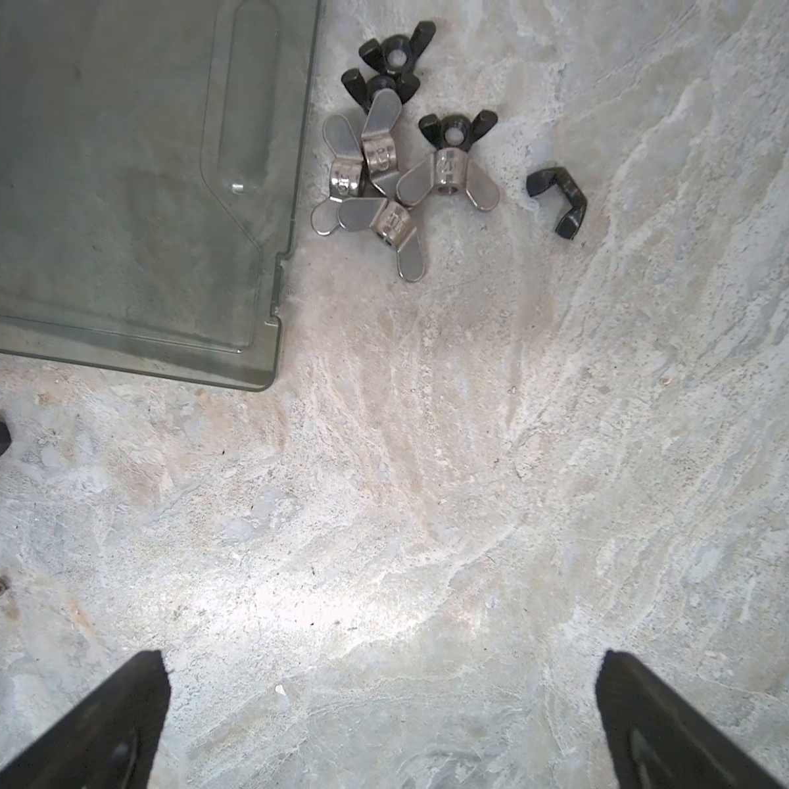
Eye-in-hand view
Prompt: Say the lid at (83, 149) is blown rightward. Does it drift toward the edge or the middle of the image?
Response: The middle

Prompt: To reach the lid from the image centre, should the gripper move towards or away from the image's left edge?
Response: Towards

